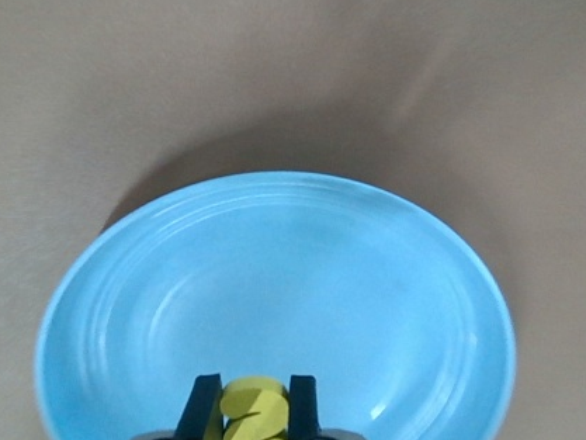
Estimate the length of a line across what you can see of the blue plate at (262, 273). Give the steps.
Actual size ~ 18.1 cm
Edges: (43, 321), (508, 318)
Apparent size = sqrt((508 - 43)**2 + (321 - 318)**2) = 465 px
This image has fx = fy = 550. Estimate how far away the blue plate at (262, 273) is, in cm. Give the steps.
Distance from the camera = focal length * actual size / apparent size = 550 * 18.1 / 465 = 21.4 cm
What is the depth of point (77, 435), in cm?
23.5
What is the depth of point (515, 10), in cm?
19.6
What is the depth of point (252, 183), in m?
0.193
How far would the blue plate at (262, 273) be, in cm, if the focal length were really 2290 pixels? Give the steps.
Distance from the camera = focal length * actual size / apparent size = 2290 * 18.1 / 465 = 89.1 cm
